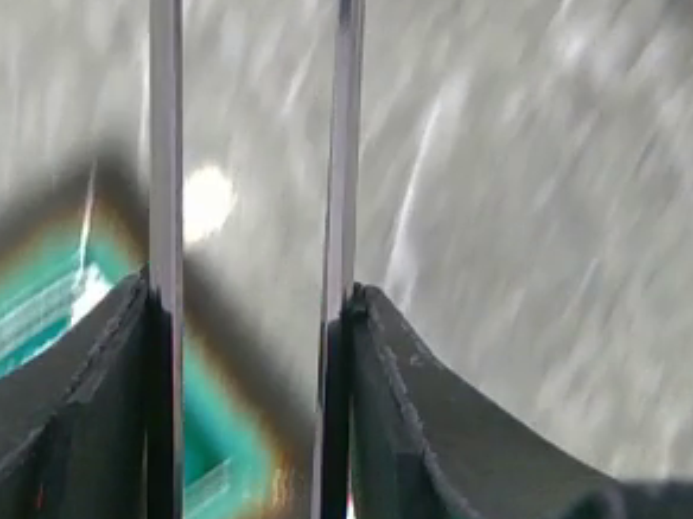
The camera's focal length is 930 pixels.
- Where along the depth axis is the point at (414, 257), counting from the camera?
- about 46.7cm
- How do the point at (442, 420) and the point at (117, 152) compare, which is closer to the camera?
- the point at (442, 420)
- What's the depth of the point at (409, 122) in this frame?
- about 46.5cm
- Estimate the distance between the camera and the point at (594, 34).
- about 47.1cm
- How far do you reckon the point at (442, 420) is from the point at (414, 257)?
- about 37.6cm
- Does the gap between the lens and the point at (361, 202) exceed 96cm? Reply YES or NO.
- NO
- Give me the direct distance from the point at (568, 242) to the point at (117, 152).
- about 23.0cm
